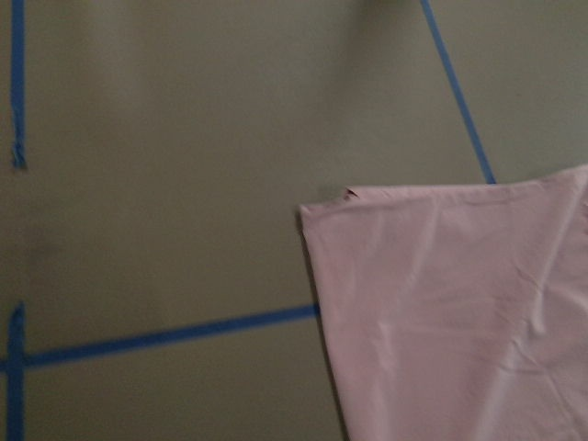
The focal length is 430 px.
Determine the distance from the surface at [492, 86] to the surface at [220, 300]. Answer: Around 34.6 centimetres.
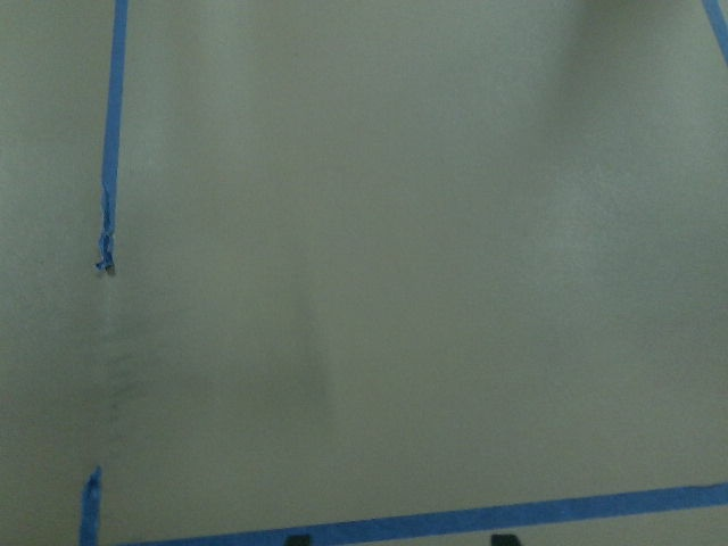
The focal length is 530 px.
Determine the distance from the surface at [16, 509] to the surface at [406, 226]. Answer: Around 25.5 centimetres.
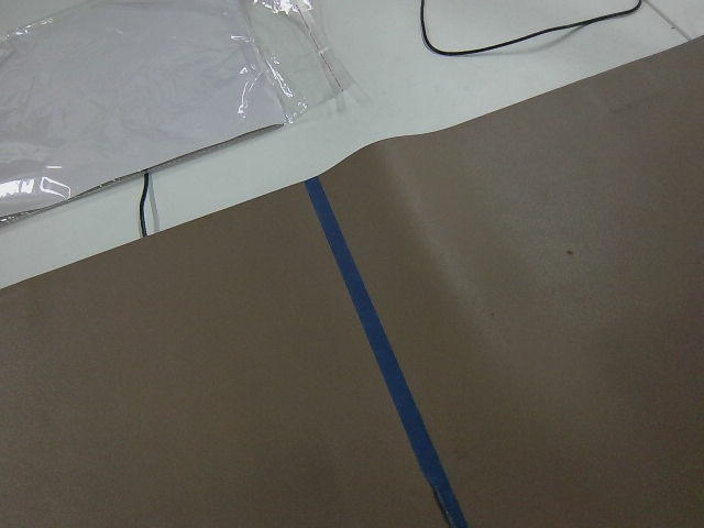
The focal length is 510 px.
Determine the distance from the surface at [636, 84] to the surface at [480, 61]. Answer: Around 20.8 centimetres.
